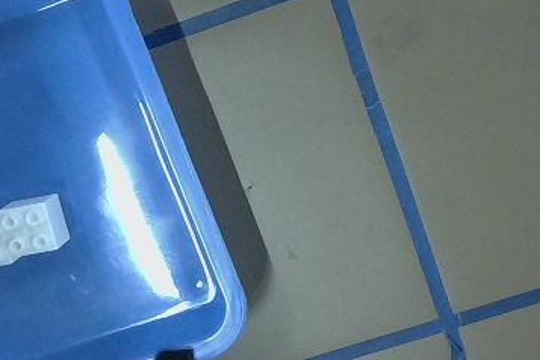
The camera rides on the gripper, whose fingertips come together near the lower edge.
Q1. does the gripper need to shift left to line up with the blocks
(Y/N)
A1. Y.

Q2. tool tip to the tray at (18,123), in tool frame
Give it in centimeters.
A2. Left: 22.8 centimetres, up: 1.4 centimetres, forward: 29.5 centimetres.

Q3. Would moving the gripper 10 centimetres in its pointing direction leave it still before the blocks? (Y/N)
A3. Y.

